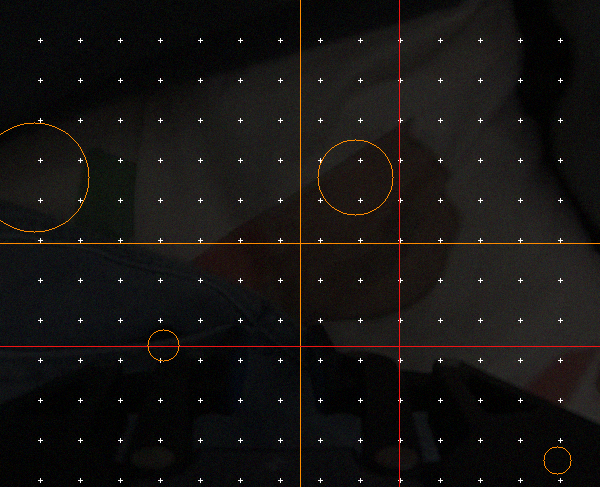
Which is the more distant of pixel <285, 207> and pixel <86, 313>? pixel <285, 207>
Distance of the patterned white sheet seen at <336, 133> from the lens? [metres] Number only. 0.149
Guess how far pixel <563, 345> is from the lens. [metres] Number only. 0.176
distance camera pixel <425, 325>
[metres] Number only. 0.163
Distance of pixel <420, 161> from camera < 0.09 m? no
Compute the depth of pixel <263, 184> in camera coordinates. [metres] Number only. 0.153
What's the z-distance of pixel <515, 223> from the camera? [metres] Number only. 0.166
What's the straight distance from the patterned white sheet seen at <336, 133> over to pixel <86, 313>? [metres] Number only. 0.108
